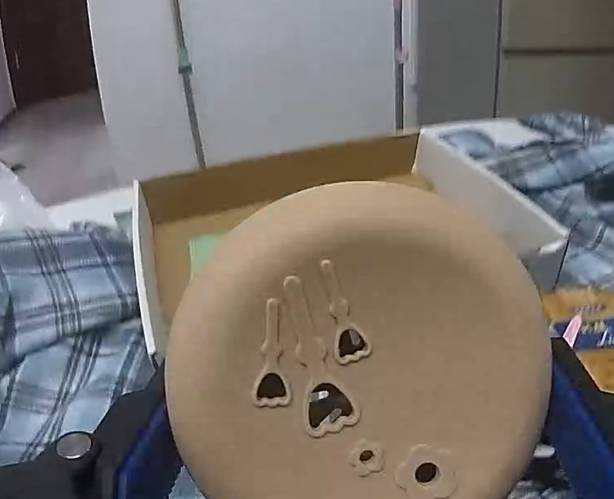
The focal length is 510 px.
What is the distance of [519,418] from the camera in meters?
0.089

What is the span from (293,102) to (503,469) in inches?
56.67

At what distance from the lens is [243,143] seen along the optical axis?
147.1 centimetres

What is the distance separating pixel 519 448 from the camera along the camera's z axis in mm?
88

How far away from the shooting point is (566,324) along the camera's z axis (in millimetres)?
241

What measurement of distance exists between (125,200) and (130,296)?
168mm

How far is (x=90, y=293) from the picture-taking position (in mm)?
298

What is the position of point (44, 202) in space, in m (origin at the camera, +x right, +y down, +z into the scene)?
(-1.267, -0.199, 2.180)

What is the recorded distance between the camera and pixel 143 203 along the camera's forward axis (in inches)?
13.90

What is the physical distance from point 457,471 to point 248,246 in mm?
58

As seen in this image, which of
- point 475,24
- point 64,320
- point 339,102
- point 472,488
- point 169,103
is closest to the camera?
point 472,488

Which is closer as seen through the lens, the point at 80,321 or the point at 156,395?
the point at 156,395

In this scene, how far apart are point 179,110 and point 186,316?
139.0cm

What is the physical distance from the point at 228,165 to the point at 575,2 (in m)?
1.026

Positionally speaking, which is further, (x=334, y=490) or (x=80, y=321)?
(x=80, y=321)

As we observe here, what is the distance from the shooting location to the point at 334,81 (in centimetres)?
144.1

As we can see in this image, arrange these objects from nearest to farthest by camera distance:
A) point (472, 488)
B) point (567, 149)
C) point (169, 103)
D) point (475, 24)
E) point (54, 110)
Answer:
point (472, 488)
point (567, 149)
point (475, 24)
point (169, 103)
point (54, 110)

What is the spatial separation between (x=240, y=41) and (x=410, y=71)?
547 millimetres

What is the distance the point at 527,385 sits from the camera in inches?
3.53

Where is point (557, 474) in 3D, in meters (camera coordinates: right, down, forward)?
(0.105, 0.101, 0.184)

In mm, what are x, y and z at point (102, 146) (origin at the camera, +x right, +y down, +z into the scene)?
(-1198, -567, 2706)

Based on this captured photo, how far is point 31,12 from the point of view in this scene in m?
3.159

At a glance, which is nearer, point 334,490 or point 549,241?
point 334,490
